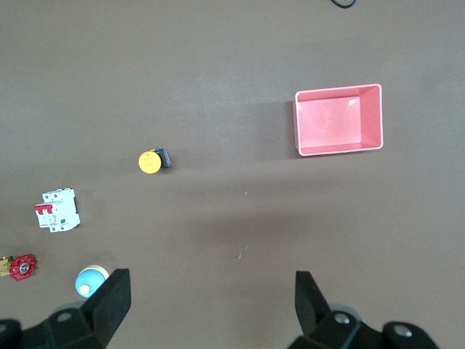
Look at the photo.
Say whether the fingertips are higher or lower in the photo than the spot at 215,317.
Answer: higher
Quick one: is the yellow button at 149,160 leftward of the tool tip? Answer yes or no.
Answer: yes
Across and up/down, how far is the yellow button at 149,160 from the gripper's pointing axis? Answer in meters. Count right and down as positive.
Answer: [-0.132, -0.049]
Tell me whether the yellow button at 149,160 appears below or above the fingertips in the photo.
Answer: above
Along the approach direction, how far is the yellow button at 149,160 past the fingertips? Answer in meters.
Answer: 0.327
